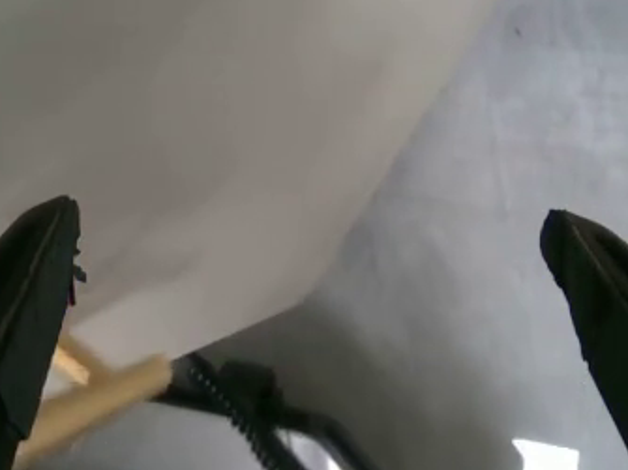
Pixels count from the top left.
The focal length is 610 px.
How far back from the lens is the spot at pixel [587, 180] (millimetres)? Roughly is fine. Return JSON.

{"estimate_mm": 699}

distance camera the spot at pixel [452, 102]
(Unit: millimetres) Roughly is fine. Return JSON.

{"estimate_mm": 729}

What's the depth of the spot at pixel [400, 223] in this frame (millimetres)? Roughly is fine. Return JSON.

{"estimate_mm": 739}

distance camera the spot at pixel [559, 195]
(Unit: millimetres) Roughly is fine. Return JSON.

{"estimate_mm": 705}

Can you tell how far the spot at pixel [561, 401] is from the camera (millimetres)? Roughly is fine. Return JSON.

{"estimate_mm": 702}

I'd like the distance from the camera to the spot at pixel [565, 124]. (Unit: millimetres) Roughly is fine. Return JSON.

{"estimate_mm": 704}

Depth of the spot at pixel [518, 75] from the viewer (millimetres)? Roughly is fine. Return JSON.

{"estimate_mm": 713}

